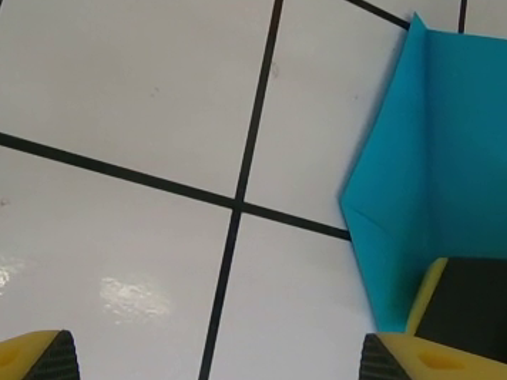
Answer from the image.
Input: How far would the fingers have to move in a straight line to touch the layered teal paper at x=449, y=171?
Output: Distance from the claw tips to the layered teal paper at x=449, y=171 is estimated at 191 millimeters.
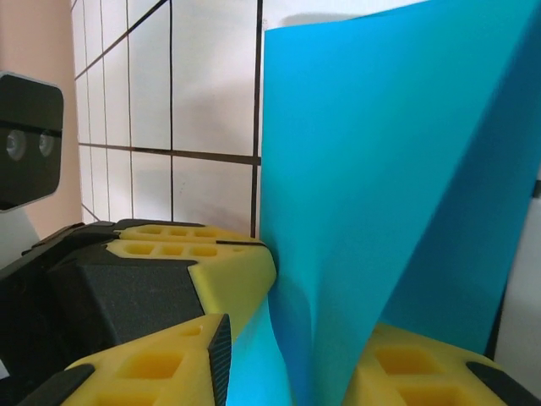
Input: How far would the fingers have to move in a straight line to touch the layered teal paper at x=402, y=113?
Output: Distance from the claw tips to the layered teal paper at x=402, y=113 is estimated at 67 millimeters.
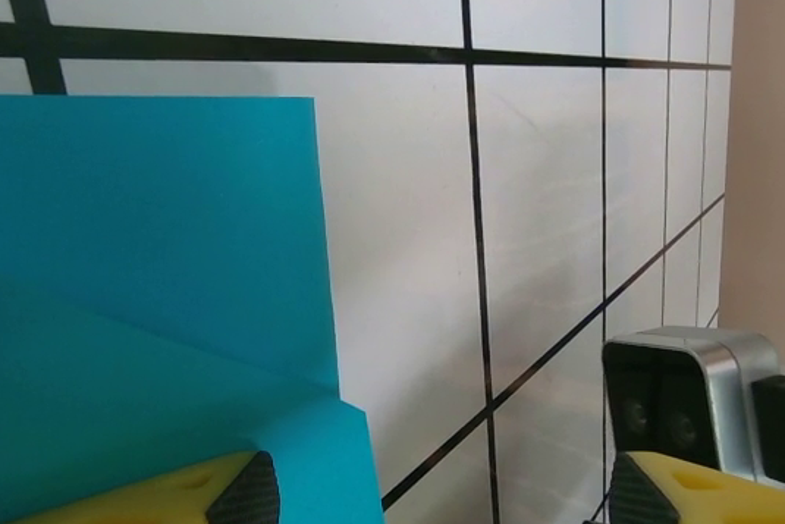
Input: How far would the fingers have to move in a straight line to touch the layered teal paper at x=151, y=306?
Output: Distance from the claw tips to the layered teal paper at x=151, y=306 is estimated at 51 millimeters.
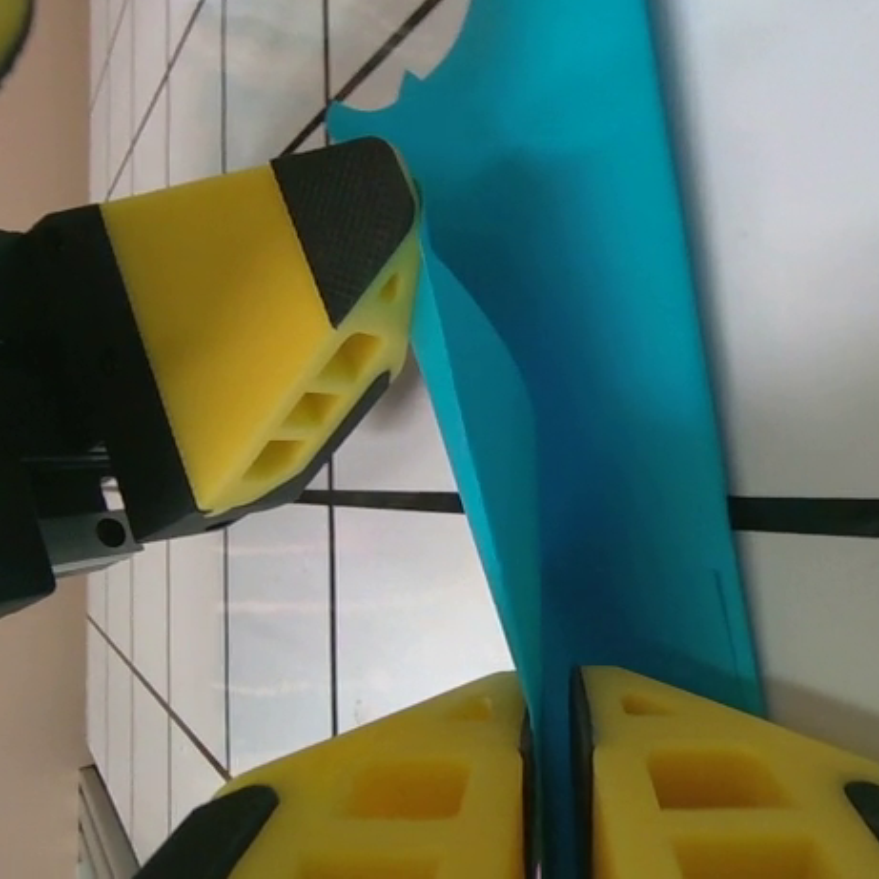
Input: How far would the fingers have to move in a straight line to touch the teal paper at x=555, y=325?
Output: Distance from the claw tips to the teal paper at x=555, y=325 is estimated at 54 millimeters.
